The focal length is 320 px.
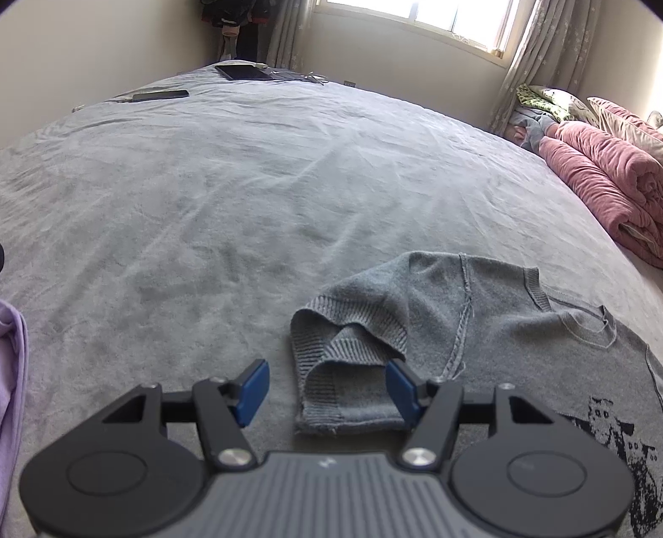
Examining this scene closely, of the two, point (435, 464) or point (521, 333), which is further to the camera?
point (521, 333)

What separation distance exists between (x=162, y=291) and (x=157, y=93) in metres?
0.783

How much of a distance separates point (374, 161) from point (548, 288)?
0.325m

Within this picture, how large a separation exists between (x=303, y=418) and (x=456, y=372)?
11.8 cm

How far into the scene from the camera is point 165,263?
0.762 ft

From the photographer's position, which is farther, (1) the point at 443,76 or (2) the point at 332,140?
(1) the point at 443,76

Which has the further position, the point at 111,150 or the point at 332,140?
the point at 332,140

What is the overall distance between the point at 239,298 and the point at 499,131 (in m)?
2.224

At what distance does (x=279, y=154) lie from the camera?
435mm

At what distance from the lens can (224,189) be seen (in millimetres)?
334

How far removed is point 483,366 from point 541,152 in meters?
1.304

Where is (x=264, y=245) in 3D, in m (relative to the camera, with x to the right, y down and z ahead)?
(-0.058, -0.021, 0.271)

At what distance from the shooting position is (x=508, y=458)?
0.170 feet

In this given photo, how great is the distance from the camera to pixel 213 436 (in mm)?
64

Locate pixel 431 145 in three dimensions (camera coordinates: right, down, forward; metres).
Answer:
(0.236, -0.296, 0.682)

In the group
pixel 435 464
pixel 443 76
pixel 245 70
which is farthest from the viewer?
pixel 443 76

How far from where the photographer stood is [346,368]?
0.613 ft

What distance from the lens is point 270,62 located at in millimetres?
1865

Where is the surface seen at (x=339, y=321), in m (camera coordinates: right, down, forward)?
(0.006, 0.035, 0.210)

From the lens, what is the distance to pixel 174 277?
224mm

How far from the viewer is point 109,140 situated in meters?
0.411

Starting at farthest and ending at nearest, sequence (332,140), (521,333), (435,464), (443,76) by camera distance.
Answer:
(443,76) → (332,140) → (521,333) → (435,464)

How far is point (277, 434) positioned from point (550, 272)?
0.411m
